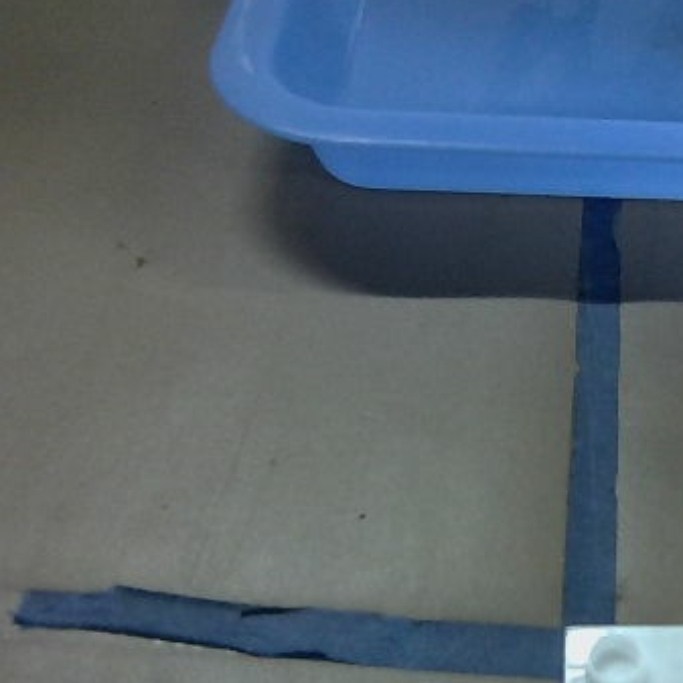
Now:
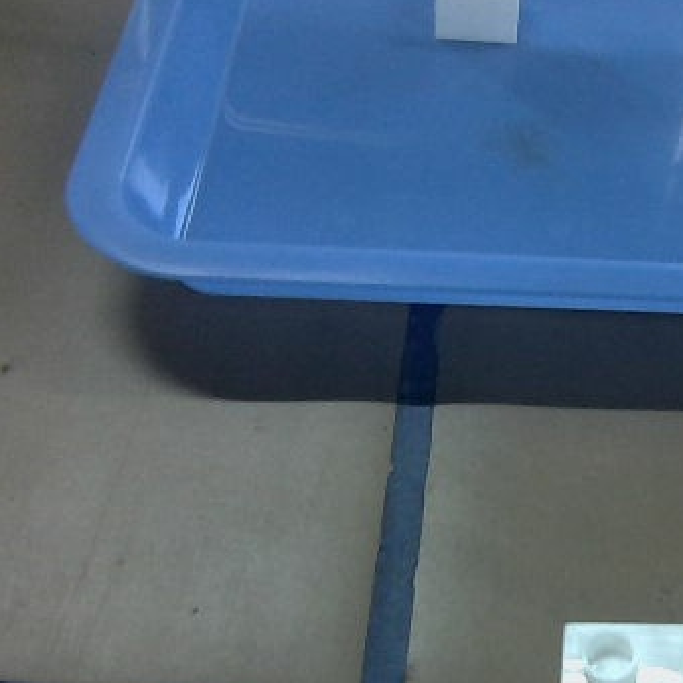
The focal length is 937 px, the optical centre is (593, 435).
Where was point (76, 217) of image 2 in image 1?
[222, 85]
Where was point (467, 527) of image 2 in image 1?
[672, 432]
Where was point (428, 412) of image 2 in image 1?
[614, 310]
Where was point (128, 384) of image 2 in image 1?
[276, 277]
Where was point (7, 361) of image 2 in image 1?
[142, 255]
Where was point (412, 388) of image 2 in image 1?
[593, 285]
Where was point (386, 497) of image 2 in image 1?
[574, 398]
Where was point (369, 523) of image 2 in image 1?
[557, 426]
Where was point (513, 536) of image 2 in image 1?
out of view
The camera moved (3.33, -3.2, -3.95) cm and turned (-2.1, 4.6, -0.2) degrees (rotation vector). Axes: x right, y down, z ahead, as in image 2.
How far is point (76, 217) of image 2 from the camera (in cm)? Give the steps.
Match in image 1: (222, 85)
Lens distortion: small
Corrected for the turn = (222, 85) rotated by (2.1, -4.6, 0.2) degrees = (127, 30)
Shift in y = 30 − 217 = -187 px
Pixels from centre = 30 − 435 = -405 px
Depth = (focal length × move down − pixels from centre × move ahead) / shift = (937 × (-3.2) − (-405) × (-3.95)) / (-187) = (-2998.4 − 1599.75) / (-187) = -4598.15 / (-187) = 24.6 cm
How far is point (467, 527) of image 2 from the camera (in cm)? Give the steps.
Match in image 1: (672, 432)
Lens distortion: small
Corrected for the turn = (672, 432) rotated by (2.1, -4.6, 0.2) degrees = (597, 398)
Shift in x = 597 − 467 = 130 px
Pixels from centre = 597 − 593 = 4 px
Depth = (focal length × move right − pixels from centre × move ahead) / shift = (937 × 3.33 − 4 × (-3.95)) / 130 = (3120.21 − (-15.8)) / 130 = 3136.01 / 130 = 24.1 cm
